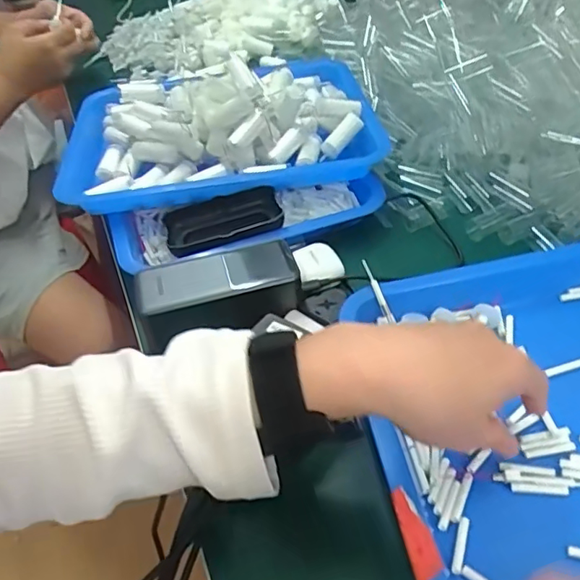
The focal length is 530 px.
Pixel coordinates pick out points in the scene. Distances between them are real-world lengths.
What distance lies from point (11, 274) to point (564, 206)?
2.420 ft

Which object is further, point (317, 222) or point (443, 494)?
point (317, 222)

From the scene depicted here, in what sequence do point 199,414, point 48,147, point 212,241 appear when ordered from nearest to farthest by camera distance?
1. point 199,414
2. point 212,241
3. point 48,147

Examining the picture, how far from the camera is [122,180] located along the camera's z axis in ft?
1.732

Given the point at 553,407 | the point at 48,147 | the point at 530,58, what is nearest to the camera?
the point at 553,407

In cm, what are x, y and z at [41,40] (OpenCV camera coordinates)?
(-32.1, -32.2, 68.0)

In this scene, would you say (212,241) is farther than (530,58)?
No

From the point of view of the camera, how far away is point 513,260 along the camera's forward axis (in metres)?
0.430

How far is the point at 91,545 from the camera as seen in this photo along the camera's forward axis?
0.923m

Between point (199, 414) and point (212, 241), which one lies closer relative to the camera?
point (199, 414)

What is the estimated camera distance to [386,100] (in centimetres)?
62.6

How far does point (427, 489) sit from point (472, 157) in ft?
1.203

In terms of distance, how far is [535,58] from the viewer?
22.65 inches

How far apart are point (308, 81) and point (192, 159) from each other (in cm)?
21.8

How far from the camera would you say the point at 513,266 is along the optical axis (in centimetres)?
42.8

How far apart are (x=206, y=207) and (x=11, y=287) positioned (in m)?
0.456

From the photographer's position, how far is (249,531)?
332 mm

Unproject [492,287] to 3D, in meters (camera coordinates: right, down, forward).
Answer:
(0.162, -0.002, 0.431)

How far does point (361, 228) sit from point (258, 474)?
0.314m

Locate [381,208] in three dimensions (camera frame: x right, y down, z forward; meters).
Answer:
(0.088, -0.079, 0.517)

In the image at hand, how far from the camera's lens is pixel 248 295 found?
16.54 inches

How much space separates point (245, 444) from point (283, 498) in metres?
0.119

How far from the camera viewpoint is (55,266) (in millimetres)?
826
